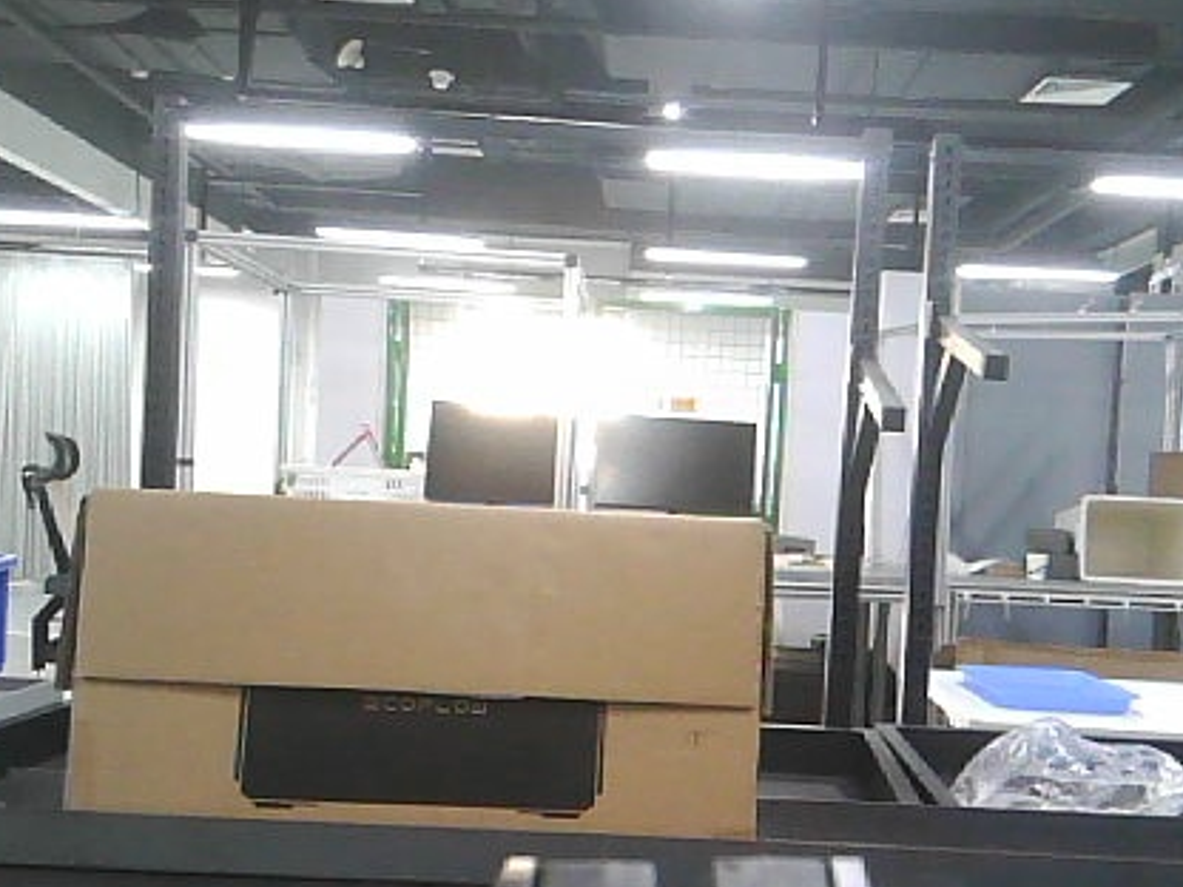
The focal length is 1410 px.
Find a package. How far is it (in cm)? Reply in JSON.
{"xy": [285, 658], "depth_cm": 96.1}
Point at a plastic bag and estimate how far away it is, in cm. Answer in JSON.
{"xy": [1045, 769], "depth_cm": 172.3}
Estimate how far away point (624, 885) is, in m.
0.105
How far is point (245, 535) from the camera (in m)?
0.958
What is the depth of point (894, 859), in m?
0.970
